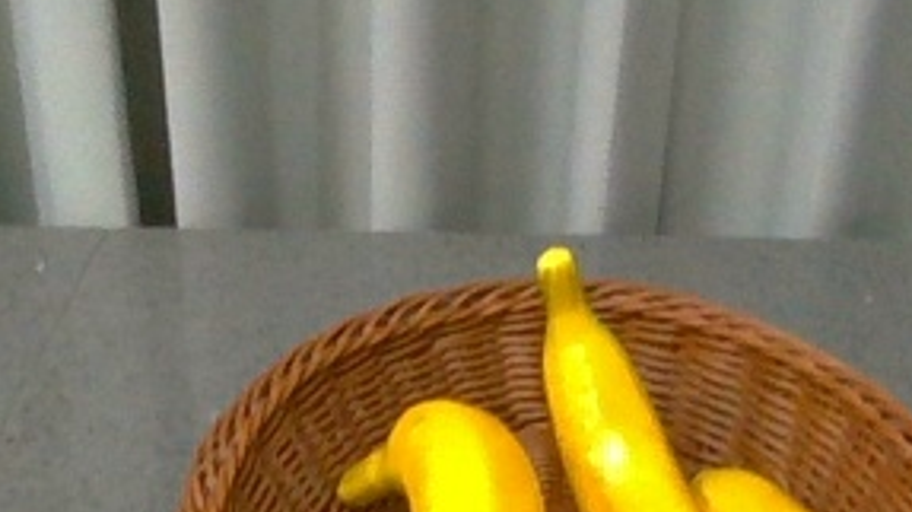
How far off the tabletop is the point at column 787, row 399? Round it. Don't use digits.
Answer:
Five centimetres.
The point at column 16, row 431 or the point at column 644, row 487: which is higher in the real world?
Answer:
The point at column 644, row 487.
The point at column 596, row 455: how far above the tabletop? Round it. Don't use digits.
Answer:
Six centimetres.
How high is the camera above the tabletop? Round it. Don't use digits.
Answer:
Thirty-one centimetres.
